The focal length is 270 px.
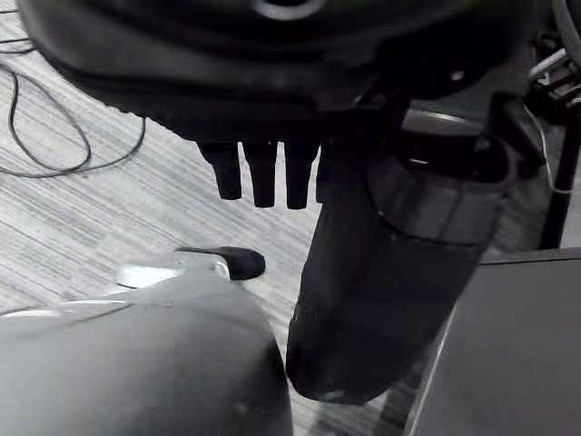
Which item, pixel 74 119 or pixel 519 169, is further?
pixel 519 169

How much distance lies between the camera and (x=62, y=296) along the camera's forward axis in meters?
0.52

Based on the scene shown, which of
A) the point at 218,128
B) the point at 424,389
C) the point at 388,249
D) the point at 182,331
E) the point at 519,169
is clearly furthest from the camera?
the point at 519,169

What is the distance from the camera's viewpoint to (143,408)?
0.07 metres

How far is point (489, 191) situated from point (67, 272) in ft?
2.23

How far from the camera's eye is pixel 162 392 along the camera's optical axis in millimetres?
79

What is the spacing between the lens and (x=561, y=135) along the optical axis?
833mm

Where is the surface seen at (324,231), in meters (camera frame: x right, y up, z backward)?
(0.004, 0.000, -0.055)

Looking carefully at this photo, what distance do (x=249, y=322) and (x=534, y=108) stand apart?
1064 millimetres

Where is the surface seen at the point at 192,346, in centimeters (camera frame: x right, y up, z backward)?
(-4.1, -4.3, -10.3)

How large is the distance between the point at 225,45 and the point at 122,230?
2.010ft

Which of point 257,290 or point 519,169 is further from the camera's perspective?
point 519,169

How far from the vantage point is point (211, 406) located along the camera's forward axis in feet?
0.27

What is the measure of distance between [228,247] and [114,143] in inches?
12.03

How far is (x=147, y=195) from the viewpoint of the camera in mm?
560

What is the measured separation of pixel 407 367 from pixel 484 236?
0.130ft

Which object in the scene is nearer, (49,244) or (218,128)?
(218,128)

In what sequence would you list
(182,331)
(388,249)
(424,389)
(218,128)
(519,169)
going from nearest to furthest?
(388,249) → (218,128) → (182,331) → (424,389) → (519,169)

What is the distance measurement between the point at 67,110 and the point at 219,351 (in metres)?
0.68

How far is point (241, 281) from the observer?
0.58 meters

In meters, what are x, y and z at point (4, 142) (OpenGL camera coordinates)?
(-0.568, 0.170, -0.513)

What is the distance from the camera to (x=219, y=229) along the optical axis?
22.94 inches

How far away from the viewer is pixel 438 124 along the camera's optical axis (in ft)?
0.17
